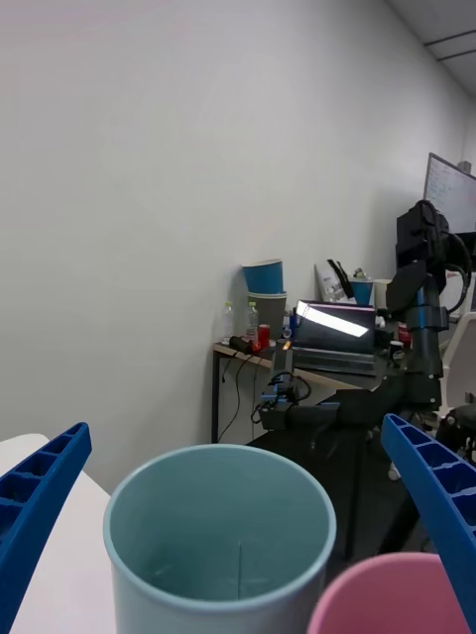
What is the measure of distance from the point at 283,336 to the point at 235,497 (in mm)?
1630

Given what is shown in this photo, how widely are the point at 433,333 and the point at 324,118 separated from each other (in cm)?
216.8

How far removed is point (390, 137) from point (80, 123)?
2484 millimetres

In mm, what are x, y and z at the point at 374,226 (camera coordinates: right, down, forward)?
(1067, -715, 2951)

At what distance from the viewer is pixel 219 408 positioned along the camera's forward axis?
1.98 metres

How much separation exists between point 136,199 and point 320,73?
1444 millimetres

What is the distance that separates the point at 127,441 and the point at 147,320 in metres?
0.51

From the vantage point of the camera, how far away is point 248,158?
1841mm

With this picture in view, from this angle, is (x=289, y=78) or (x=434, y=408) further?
(x=289, y=78)

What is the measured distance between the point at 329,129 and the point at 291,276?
0.93 m

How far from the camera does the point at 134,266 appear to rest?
1.48 metres

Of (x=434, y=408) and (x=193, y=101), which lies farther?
(x=193, y=101)

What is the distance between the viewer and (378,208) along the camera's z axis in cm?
295.8

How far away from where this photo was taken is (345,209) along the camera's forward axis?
101.91 inches

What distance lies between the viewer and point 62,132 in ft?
3.98

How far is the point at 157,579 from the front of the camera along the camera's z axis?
338 millimetres

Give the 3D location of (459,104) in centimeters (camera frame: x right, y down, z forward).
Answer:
(234.8, -225.0, 399.6)

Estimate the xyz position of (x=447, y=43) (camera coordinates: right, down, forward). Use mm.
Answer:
(1792, -2329, 3224)

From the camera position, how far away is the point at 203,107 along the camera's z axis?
1.60 metres

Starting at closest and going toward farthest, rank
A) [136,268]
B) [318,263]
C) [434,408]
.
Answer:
[434,408], [136,268], [318,263]

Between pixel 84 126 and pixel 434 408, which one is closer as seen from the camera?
pixel 434 408

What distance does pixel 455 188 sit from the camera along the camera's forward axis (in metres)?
3.34

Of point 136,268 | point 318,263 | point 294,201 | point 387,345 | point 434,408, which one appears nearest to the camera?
point 434,408
